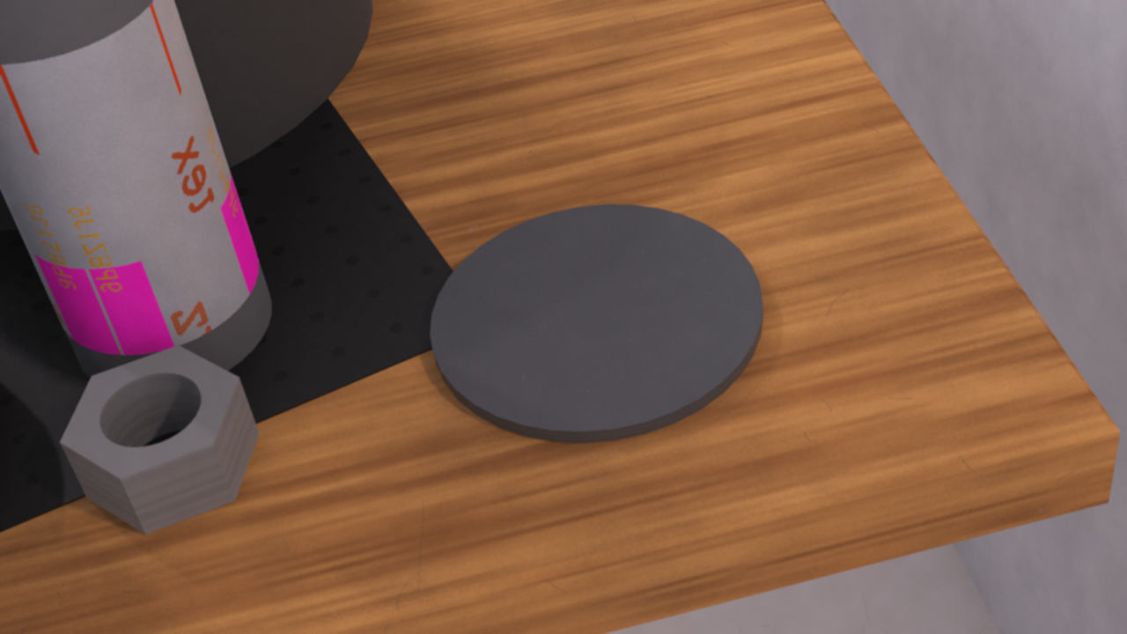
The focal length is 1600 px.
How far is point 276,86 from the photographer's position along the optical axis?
0.49 m

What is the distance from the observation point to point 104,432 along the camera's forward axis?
0.39 metres

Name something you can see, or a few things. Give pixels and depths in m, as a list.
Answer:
- coaster [597, 323]: 0.413 m

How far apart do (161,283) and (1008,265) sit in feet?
2.58

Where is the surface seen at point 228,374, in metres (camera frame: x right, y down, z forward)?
(-0.082, 0.014, 0.391)

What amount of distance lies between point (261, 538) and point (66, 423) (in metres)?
0.07

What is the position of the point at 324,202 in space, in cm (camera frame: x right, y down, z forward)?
(-7.0, -3.4, 47.2)

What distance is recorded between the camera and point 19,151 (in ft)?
1.21

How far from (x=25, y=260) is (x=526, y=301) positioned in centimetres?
15.5

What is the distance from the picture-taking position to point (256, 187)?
0.48 metres

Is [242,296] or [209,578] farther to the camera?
[242,296]

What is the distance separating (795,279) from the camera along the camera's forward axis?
0.42 meters

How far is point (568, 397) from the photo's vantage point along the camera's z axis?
39.5 centimetres

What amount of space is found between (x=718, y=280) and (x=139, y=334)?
149 millimetres

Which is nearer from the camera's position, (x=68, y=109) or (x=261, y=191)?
(x=68, y=109)

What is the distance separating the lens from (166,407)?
40.3cm

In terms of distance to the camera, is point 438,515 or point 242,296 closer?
point 438,515

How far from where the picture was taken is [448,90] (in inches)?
20.03
